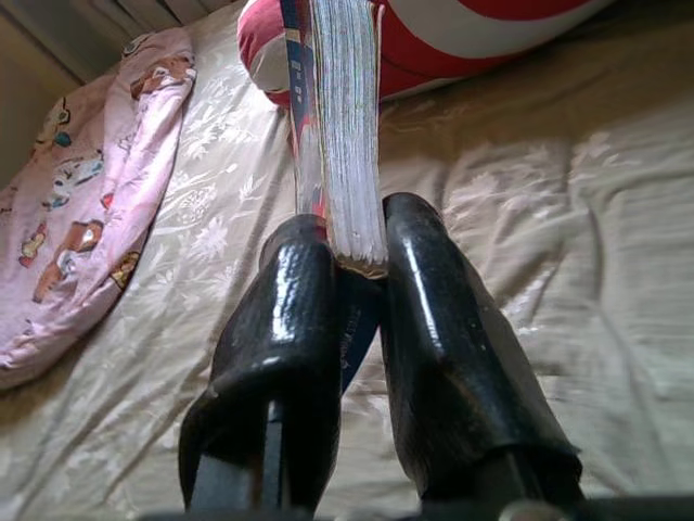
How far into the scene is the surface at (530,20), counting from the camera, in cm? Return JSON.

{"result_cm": 49}

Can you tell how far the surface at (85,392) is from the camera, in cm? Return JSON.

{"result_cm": 63}

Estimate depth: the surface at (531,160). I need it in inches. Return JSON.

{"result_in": 19}

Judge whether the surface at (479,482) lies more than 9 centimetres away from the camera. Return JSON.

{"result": false}

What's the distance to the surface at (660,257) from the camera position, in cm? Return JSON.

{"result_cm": 37}

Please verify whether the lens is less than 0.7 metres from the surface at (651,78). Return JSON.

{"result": true}

